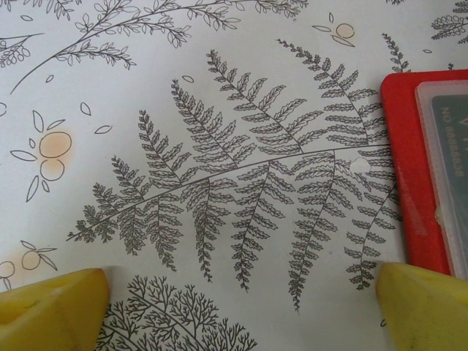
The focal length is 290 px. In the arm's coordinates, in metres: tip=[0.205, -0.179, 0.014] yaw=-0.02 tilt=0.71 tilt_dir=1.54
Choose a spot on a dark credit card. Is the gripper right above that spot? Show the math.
Dark credit card: at (450, 107)
Where the gripper would land: (241, 279)
Error right in the picture ≈ 0.076 m
Error up in the picture ≈ 0.058 m
Picture right, in the arm's axes = (cos(yaw), sin(yaw)) = (cos(-0.02), sin(-0.02)) = (1.000, -0.020)
Picture up, in the arm's axes = (-sin(yaw), cos(yaw)) = (0.020, 1.000)
Move = error right × picture right + error up × picture up = 0.076 × (1.000, -0.020) + 0.058 × (0.020, 1.000) = (0.077, 0.056) m
Goal = tip + move = (0.205, -0.179) + (0.077, 0.056) = (0.282, -0.123) m
Length of the move = √(0.077² + 0.056²) = 0.095 m
Lined up (within 0.02 m)? 0.095 ≥ 0.02, so no
